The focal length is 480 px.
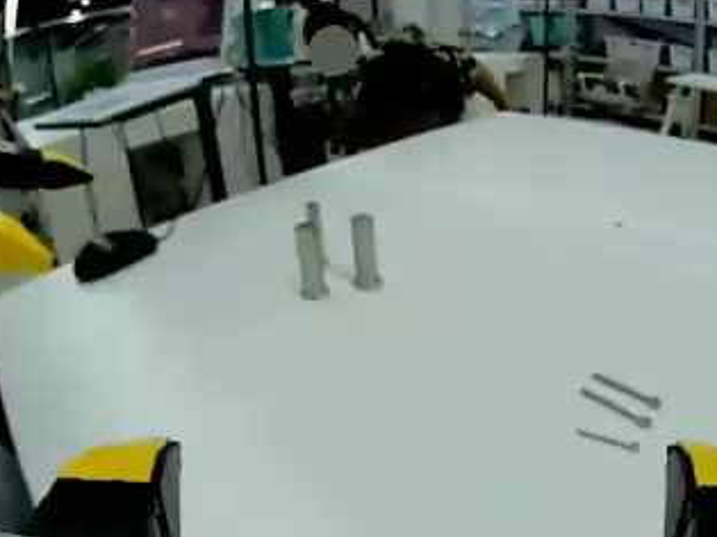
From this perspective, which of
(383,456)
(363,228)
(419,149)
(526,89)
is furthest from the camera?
(526,89)

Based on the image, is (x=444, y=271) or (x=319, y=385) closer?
(x=319, y=385)

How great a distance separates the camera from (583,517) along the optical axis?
0.652 ft

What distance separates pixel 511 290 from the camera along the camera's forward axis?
40.2cm

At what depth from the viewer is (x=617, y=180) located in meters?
0.645

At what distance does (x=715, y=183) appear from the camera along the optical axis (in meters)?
0.611

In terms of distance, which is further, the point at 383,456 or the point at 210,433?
the point at 210,433

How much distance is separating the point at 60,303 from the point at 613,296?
541 mm

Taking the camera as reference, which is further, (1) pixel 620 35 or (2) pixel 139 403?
(1) pixel 620 35

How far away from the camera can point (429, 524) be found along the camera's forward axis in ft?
0.698

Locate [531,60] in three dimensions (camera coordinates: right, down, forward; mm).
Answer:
(1471, -1796, 3692)

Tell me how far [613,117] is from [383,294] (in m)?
4.660

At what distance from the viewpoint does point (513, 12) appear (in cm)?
432.3

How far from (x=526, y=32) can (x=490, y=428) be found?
14.904 feet

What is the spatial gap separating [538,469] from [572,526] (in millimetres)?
42

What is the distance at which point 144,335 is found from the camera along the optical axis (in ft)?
1.264

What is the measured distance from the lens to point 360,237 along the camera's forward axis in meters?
0.407

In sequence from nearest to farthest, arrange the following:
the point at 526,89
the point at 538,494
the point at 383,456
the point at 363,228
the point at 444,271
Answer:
the point at 538,494, the point at 383,456, the point at 363,228, the point at 444,271, the point at 526,89

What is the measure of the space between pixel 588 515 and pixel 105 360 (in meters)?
0.358

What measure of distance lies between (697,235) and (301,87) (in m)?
2.736

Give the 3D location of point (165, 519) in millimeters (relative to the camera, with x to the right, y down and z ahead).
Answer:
(-55, 69, 112)

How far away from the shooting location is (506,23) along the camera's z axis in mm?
4405

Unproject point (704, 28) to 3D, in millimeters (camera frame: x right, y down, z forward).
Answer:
(3542, -2467, 3580)
